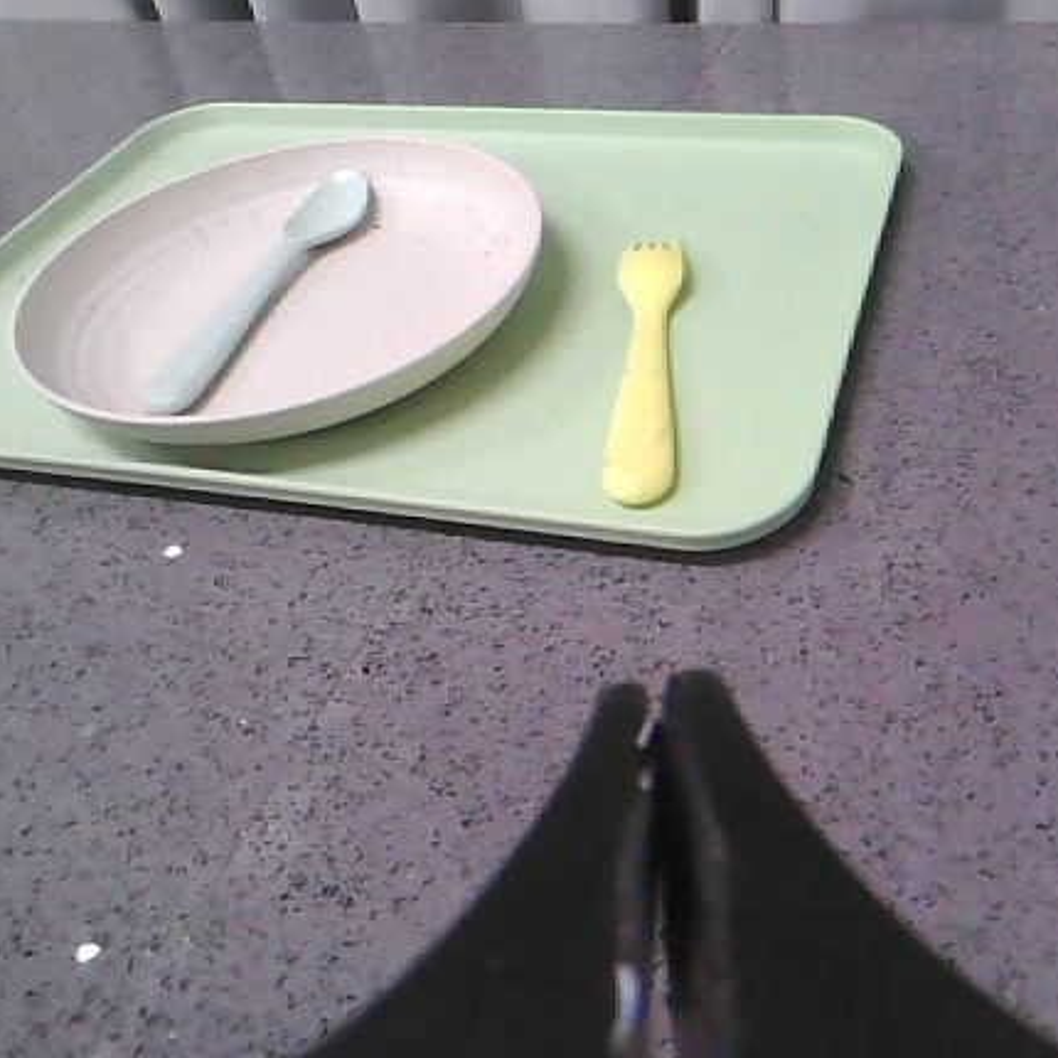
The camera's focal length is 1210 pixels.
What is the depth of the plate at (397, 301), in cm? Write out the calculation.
Physical span ≈ 18.8 cm
Edge pixels: (18, 359), (539, 229)
Span in the image = √((539 − 18)² + (359 − 229)²) = 537 px
Distance = focal length × physical span / span in the image = 1210 × 18.8 / 537 = 42.4 cm
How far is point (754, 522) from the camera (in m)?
0.344
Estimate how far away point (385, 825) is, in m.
0.298
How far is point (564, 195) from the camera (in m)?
0.528
